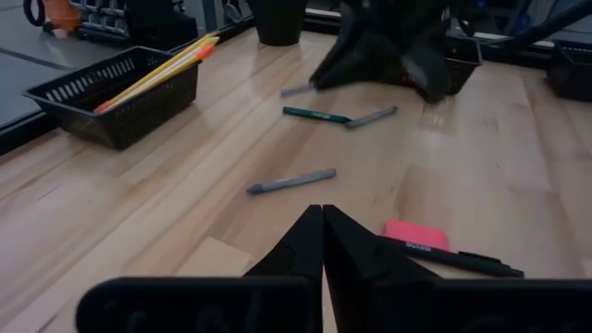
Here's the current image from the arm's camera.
What left-right shift would put the TCP in line with the flat pink eraser block?
Answer: 0.083 metres to the right
In the direction the gripper is pointing, how far off is the flat pink eraser block?
Answer: Roughly 0.110 metres
